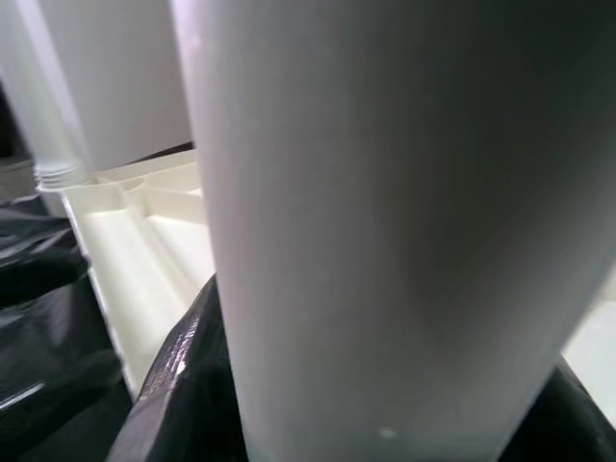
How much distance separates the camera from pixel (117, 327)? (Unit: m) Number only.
0.275
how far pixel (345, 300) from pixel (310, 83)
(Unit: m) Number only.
0.027
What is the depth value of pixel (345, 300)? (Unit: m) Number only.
0.051
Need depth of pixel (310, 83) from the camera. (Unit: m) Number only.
0.042
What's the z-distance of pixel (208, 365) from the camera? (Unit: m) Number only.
0.061
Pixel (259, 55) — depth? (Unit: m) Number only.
0.043
